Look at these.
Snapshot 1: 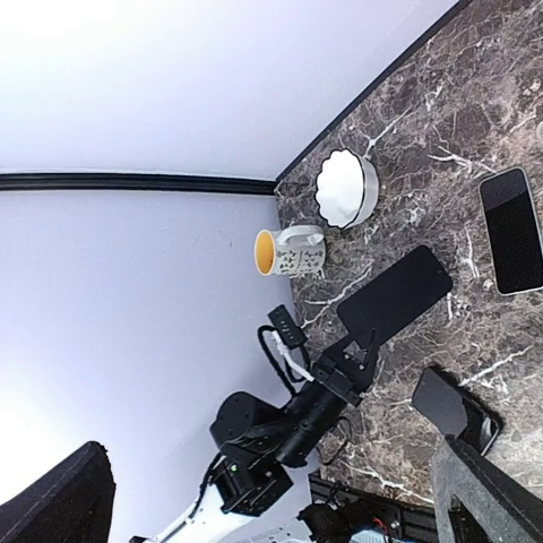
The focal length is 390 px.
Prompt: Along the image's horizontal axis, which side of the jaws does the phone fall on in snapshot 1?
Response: right

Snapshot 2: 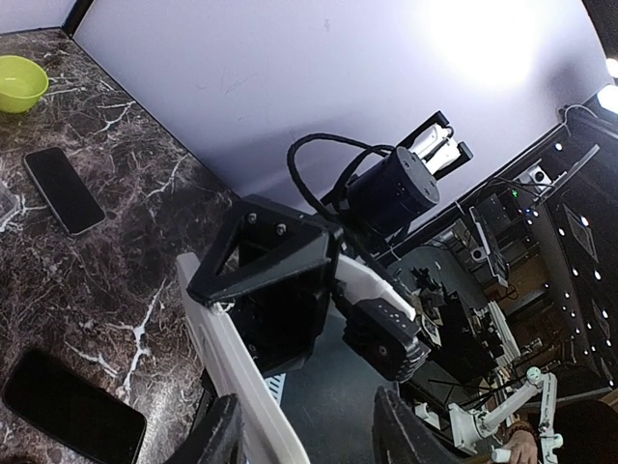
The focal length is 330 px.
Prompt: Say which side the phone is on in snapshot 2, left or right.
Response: left

